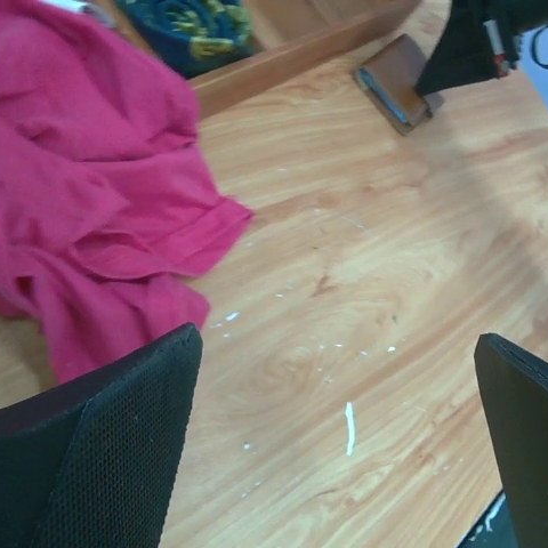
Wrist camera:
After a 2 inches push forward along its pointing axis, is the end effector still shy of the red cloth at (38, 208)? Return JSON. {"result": true}
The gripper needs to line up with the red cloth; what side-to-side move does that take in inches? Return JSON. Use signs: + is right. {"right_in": -5.5}
